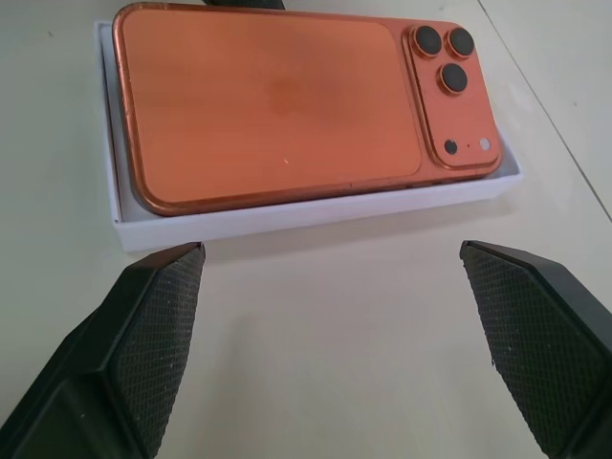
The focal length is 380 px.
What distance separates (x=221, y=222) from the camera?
0.13 meters

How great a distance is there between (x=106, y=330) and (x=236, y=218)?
0.07 metres

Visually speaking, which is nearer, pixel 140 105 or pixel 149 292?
pixel 149 292

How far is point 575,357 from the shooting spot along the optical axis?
0.201 feet

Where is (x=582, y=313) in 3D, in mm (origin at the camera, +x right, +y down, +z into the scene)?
(47, 14, 62)

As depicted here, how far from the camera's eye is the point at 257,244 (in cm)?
14.8

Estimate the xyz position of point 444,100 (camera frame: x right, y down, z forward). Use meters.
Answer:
(0.066, -0.059, 0.173)

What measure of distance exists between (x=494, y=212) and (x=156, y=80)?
169 millimetres

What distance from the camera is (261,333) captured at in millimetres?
126

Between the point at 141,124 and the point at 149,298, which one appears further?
the point at 141,124

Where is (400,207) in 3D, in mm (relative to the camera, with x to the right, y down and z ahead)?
(46, -10, 173)

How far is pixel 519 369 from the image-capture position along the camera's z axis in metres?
0.08

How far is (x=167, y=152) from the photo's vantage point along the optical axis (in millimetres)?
125

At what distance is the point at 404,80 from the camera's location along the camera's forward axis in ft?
0.56

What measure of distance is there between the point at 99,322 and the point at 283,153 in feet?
0.30

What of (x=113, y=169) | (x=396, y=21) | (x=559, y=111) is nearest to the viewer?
(x=113, y=169)

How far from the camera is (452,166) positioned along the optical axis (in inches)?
6.56

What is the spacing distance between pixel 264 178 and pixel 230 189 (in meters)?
0.01

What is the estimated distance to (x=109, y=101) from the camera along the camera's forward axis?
135 millimetres

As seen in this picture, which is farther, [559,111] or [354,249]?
[559,111]

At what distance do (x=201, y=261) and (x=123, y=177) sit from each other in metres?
0.06

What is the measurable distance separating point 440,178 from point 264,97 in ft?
0.27

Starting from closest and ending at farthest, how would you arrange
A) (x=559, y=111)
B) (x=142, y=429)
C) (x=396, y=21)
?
(x=142, y=429) → (x=396, y=21) → (x=559, y=111)
